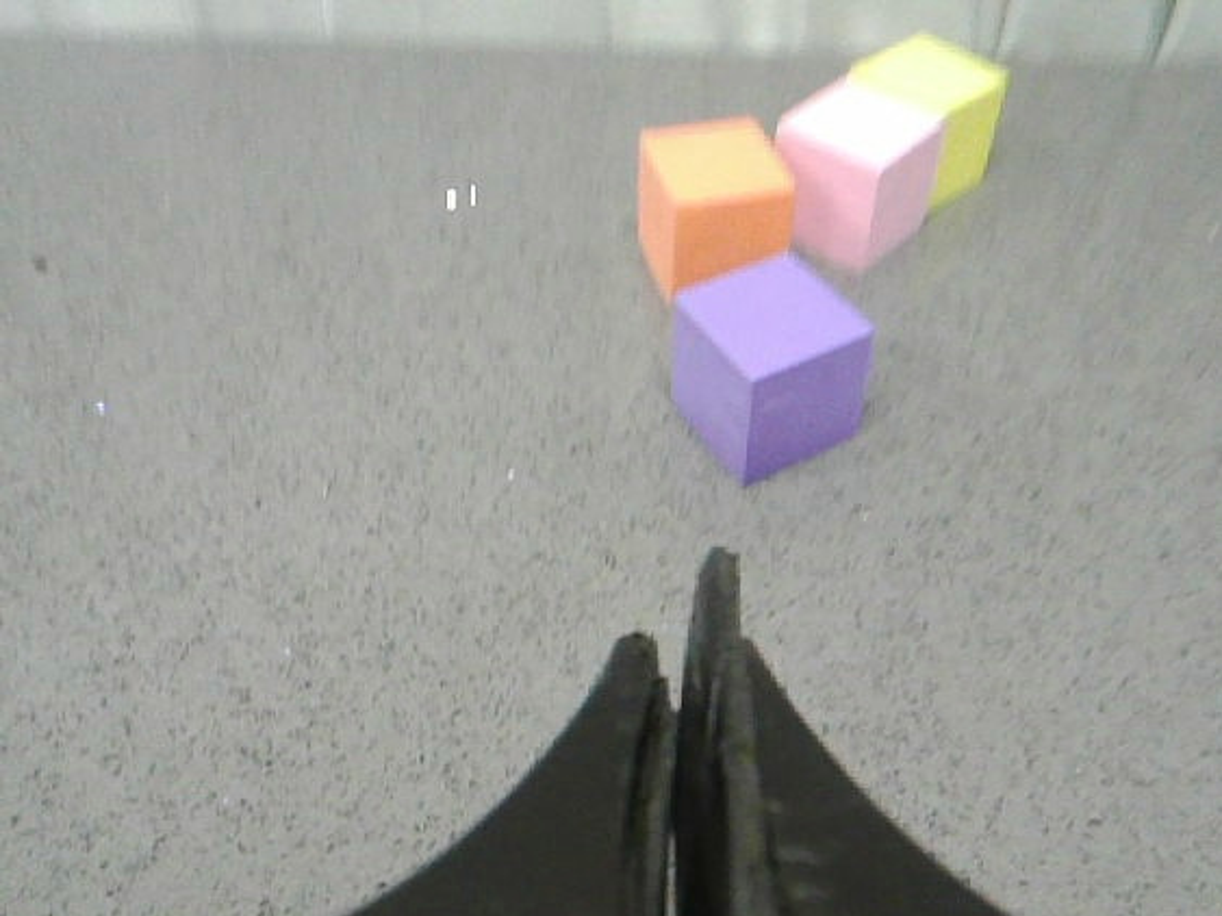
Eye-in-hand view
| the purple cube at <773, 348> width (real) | 9.1 cm. |
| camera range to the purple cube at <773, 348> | 41.2 cm. |
